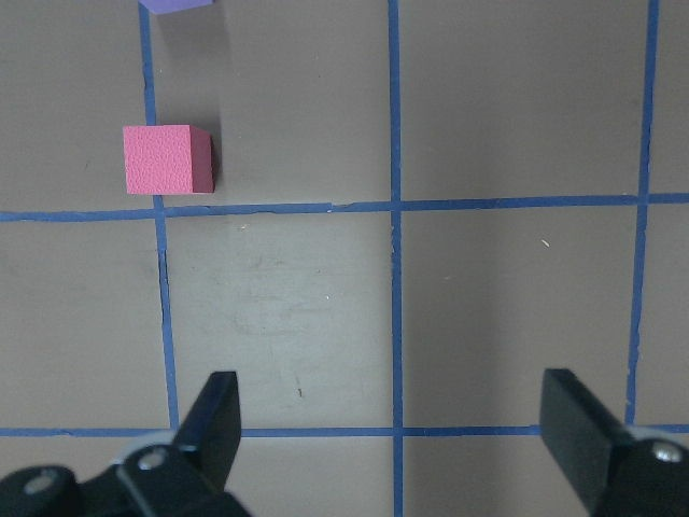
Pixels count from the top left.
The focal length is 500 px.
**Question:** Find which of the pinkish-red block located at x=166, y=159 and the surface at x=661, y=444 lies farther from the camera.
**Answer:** the pinkish-red block located at x=166, y=159

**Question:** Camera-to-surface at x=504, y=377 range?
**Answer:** 520 mm

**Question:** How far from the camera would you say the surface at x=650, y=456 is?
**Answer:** 97 mm

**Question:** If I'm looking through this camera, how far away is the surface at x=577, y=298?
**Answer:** 505 mm

